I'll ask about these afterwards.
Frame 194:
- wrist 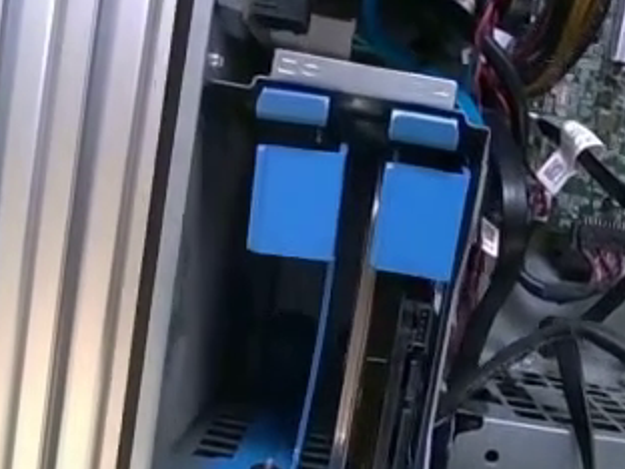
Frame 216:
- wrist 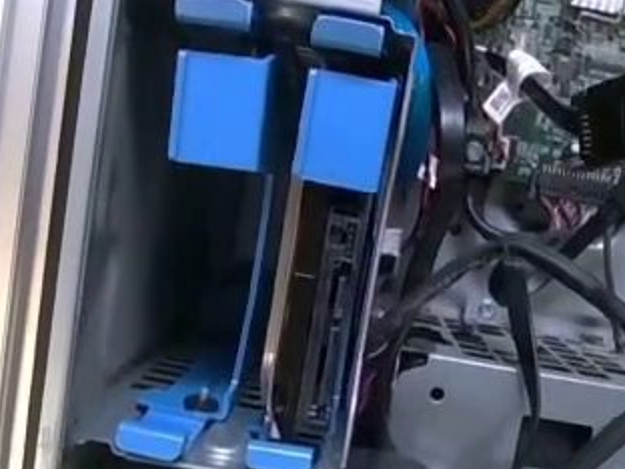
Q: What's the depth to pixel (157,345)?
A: 281 millimetres
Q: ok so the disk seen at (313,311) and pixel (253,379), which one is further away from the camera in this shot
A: pixel (253,379)
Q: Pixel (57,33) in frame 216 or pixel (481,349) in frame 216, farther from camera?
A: pixel (57,33) in frame 216
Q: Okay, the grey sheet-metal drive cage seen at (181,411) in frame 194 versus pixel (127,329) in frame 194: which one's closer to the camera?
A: the grey sheet-metal drive cage seen at (181,411) in frame 194
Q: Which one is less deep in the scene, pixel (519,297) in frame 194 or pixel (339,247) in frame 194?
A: pixel (339,247) in frame 194
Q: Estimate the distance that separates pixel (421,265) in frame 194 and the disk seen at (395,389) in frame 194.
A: 33 millimetres
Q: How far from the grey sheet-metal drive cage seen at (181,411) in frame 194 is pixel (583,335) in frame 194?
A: 174 millimetres
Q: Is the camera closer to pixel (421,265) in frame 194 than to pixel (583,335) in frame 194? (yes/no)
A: yes
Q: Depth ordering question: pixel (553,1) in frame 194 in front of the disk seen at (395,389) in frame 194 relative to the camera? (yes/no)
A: no
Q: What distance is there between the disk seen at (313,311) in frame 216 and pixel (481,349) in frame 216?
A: 97 millimetres
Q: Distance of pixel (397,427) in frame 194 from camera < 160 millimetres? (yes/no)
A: no
